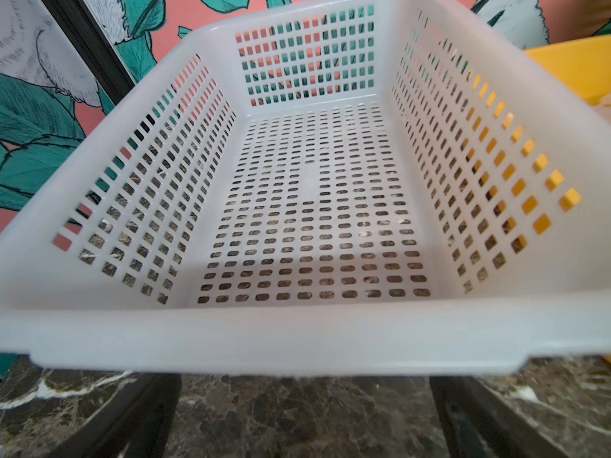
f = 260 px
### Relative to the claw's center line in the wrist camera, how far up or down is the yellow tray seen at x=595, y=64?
up: 102 mm

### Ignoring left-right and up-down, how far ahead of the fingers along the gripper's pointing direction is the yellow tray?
189 mm

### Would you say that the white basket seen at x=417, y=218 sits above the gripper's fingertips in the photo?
yes

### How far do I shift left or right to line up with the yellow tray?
right: 250 mm

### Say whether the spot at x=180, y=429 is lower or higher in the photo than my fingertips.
lower

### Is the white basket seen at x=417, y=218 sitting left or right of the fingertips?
right

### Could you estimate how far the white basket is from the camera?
202 mm

